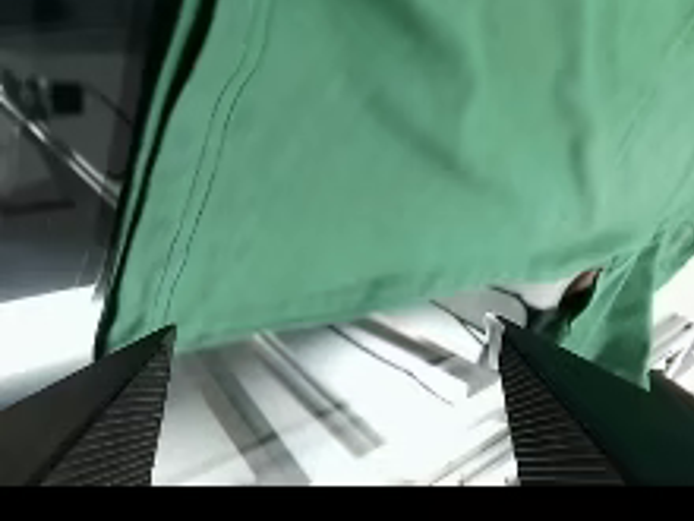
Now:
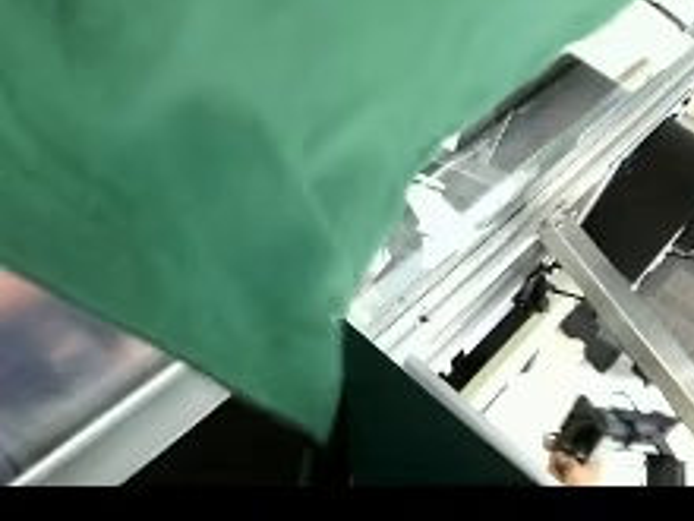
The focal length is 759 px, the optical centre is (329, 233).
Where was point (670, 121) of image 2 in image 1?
[657, 373]
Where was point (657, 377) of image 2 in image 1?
out of view
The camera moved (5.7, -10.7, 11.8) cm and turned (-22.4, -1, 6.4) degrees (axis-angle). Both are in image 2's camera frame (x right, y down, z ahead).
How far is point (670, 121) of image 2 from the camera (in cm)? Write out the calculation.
Match in image 1: (657, 373)
Lens distortion: small
Corrected for the turn = (657, 373) rotated by (22.4, 1, -6.4) degrees = (675, 33)
Disparity in y = 33 - 121 = -88 px
Pixels from centre = 33 - 233 = -200 px
Depth = (focal length * move down - pixels from centre * move ahead) / disparity = (759 * (-10.7) - (-200) * 11.8) / (-88) = (-8121.3 - (-2360)) / (-88) = -5761.3 / (-88) = 65.5 cm
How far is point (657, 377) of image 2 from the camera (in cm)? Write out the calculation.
Match in image 1: out of view, so can't triangulate
Depth by eye ≈ 48.8 cm
